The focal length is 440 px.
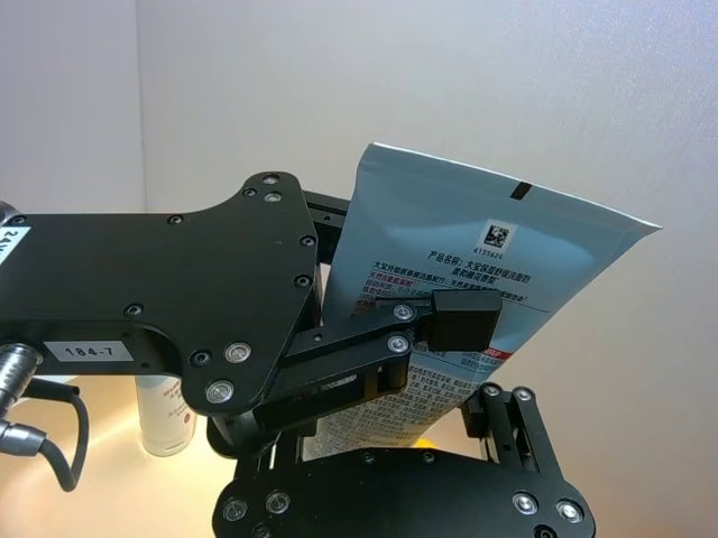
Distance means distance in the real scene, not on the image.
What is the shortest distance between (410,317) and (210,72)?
1.755ft

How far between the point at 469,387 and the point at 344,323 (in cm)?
5.5

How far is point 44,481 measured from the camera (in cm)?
39.0

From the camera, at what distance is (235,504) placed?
102mm

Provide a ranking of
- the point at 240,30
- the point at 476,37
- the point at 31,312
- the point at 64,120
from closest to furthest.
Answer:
the point at 31,312, the point at 476,37, the point at 240,30, the point at 64,120

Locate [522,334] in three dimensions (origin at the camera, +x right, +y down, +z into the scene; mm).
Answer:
(47, 19, 129)

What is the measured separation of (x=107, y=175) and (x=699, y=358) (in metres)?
0.713

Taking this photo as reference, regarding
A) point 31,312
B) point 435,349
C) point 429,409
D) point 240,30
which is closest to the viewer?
point 31,312

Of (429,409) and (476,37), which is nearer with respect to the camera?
(429,409)

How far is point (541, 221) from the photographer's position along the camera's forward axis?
10.4cm

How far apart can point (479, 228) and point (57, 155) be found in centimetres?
62.9

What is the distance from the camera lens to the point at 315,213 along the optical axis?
0.141m

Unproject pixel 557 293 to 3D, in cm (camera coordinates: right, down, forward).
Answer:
(5.2, 0.6, 11.6)

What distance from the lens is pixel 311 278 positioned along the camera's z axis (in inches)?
4.67

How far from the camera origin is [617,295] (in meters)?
0.325

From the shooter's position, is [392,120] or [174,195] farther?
[174,195]

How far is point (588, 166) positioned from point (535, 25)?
4.13 inches

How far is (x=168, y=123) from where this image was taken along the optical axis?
0.644m

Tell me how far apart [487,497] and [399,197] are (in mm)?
76

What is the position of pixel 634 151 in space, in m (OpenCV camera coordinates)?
(0.181, -0.078, 0.290)

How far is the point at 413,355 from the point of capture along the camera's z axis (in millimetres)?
138

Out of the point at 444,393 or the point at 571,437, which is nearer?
the point at 444,393

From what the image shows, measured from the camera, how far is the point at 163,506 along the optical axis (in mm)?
394
